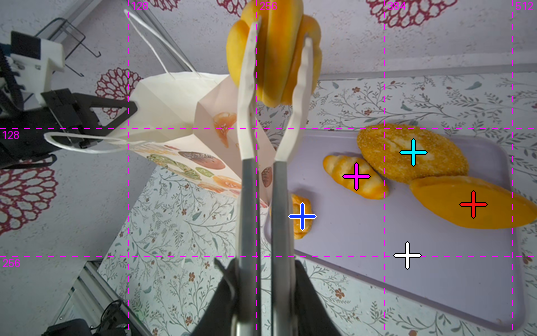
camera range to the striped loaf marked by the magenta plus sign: 35.7 cm
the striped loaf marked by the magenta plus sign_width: 6.1 cm
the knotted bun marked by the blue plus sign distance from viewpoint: 35.4 cm
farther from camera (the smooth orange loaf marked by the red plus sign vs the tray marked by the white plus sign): the tray
